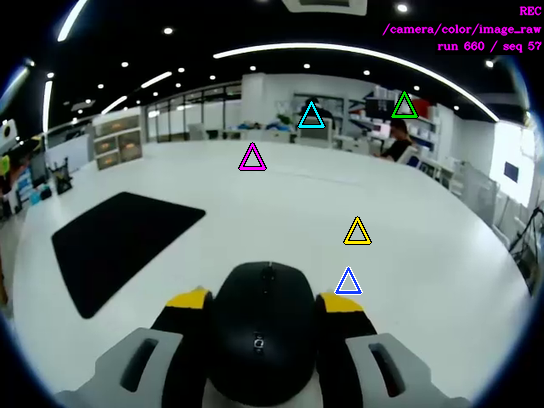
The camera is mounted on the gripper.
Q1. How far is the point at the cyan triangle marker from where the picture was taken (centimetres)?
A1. 202.4 centimeters

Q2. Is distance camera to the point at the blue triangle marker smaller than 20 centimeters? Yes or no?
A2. yes

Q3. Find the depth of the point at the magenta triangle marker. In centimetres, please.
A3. 56.7 centimeters

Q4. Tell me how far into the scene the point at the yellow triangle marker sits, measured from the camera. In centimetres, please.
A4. 20.3 centimeters

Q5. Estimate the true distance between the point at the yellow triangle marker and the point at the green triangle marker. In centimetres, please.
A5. 502.6 centimeters

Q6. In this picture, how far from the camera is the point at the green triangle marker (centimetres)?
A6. 292.4 centimeters

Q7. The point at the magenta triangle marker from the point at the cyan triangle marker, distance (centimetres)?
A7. 190.0 centimeters

